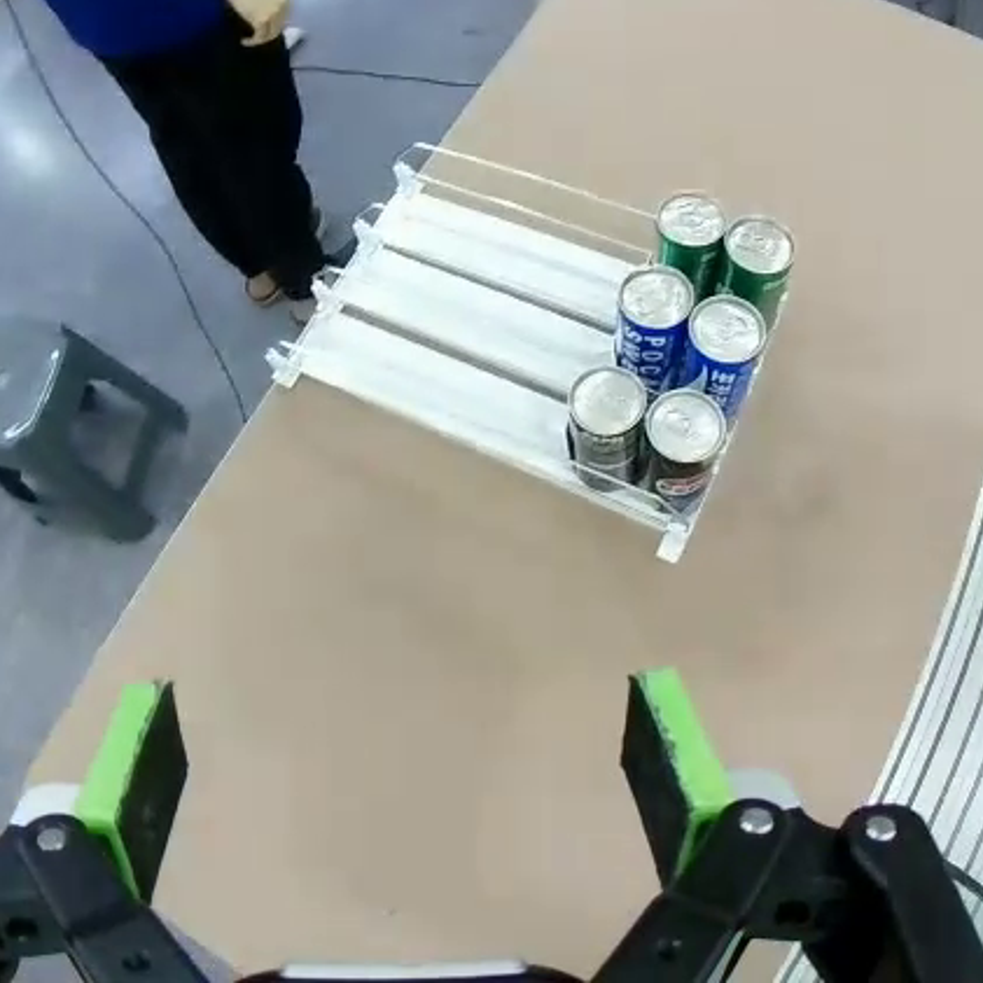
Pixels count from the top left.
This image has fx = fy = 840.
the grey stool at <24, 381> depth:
55.6 inches
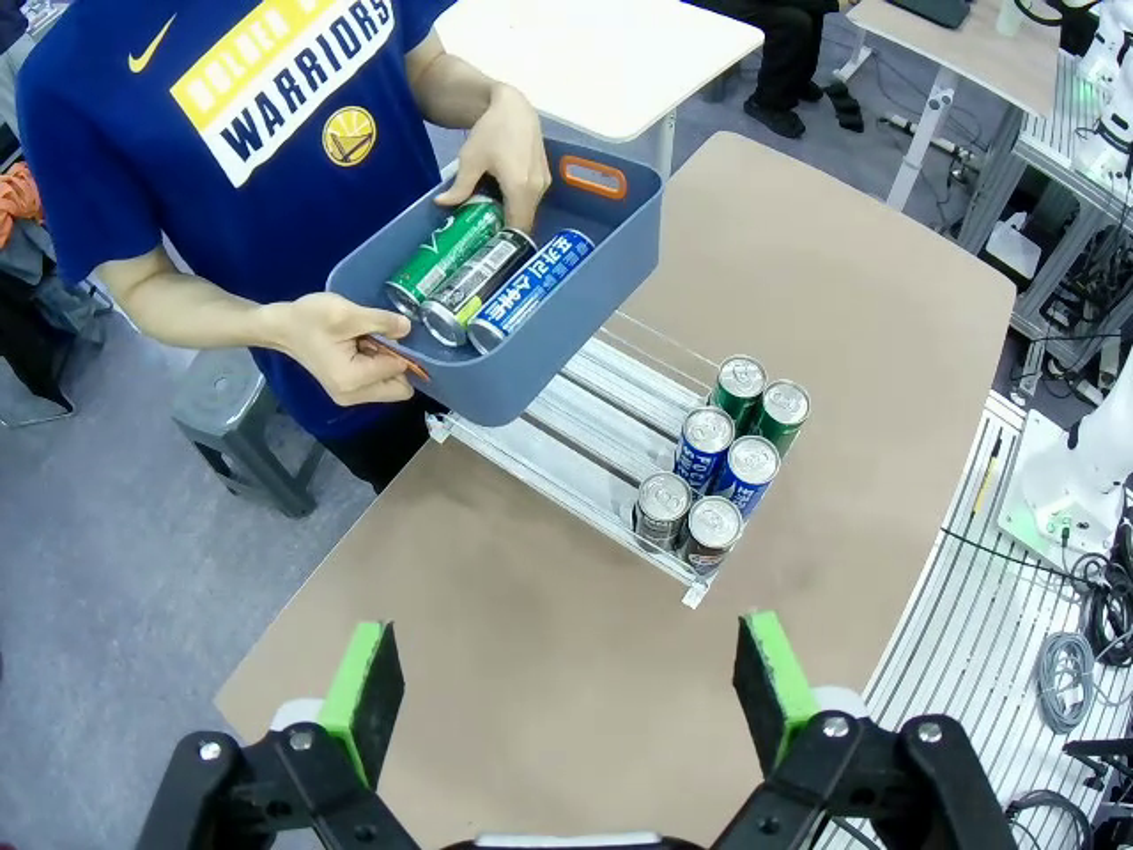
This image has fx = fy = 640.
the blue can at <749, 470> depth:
23.3 inches
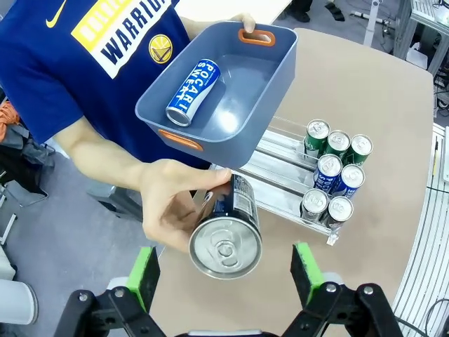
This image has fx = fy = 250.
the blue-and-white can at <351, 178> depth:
18.6 inches
